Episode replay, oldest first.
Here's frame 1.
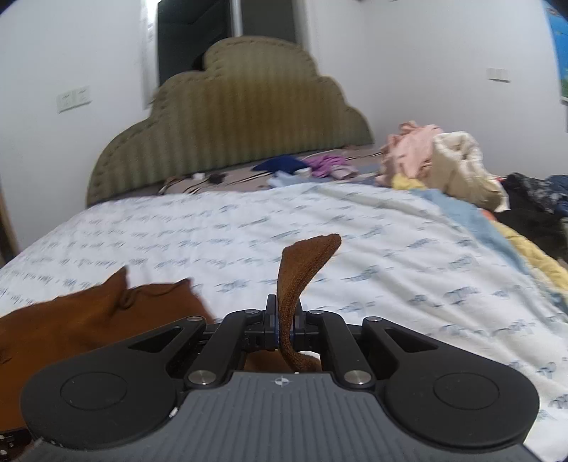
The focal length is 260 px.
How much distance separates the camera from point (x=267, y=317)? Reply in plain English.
Close to 10.5 cm.
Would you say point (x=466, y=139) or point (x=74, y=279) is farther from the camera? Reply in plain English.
That would be point (x=466, y=139).
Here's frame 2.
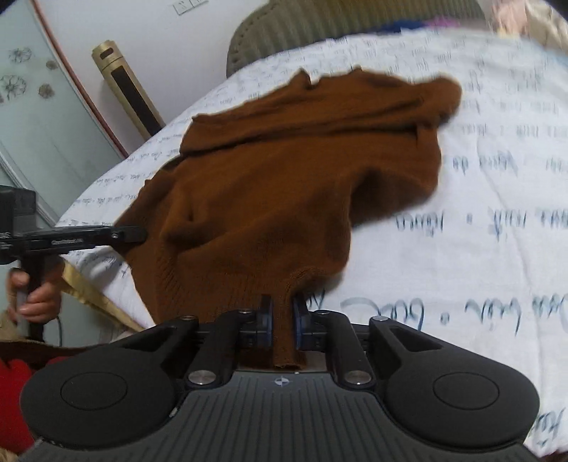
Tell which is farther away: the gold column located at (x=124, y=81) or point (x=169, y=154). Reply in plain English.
The more distant is the gold column located at (x=124, y=81).
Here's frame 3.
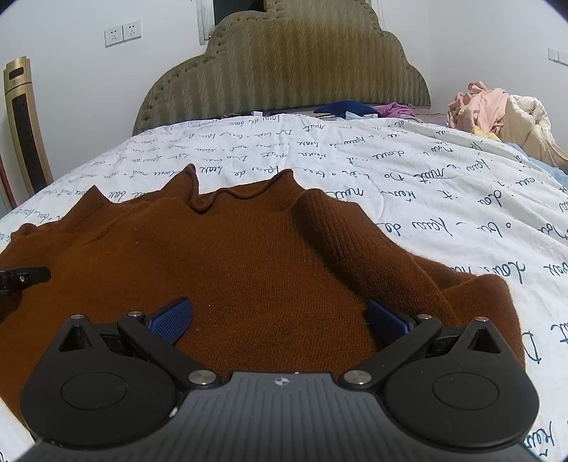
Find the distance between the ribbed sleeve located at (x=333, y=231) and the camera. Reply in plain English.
Looks like 18.3 cm.
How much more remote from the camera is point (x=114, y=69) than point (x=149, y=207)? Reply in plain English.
Something like 58.0 cm.
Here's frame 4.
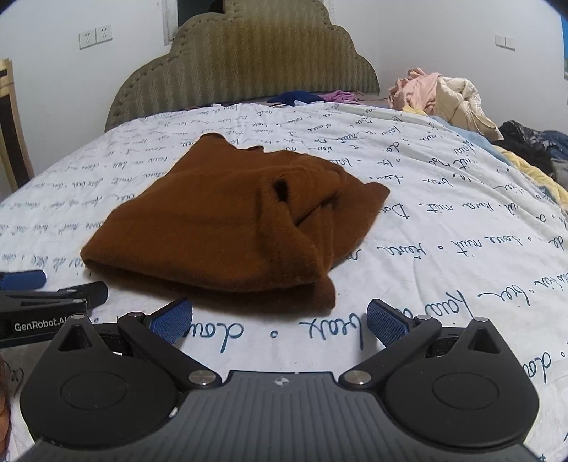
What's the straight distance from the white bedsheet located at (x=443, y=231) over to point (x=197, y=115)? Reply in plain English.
Looks like 67.7 cm.
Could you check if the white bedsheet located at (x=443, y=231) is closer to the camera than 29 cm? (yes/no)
yes
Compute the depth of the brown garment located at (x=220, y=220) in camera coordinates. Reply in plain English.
18.8 cm or so.
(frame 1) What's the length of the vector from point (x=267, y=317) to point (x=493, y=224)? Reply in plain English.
About 50.6 cm apart.
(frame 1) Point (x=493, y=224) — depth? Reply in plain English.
The camera is 38.7 cm from point (x=493, y=224).
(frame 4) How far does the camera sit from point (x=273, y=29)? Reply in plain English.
Depth: 123.2 cm.
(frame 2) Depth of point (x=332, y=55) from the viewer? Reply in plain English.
61.6 cm, roughly.
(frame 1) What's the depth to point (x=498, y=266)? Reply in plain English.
Approximately 26.6 cm.
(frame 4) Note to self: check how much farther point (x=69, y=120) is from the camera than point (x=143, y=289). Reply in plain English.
It's 69.4 cm farther away.
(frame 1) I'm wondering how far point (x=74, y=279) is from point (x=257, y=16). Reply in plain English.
My estimate is 178.2 cm.
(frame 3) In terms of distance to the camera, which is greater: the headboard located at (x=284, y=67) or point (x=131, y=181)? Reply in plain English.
That's the headboard located at (x=284, y=67).
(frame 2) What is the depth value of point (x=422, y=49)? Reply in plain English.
44.1 cm.
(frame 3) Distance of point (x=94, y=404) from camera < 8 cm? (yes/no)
yes
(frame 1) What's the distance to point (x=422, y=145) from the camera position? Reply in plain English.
The camera is 85.7 cm from point (x=422, y=145).
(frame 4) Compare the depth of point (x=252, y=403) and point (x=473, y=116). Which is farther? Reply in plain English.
Farther: point (x=473, y=116)
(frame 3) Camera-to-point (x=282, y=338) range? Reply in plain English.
12.2 cm, roughly.
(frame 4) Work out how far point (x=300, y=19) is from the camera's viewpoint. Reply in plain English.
Approximately 128.6 cm.
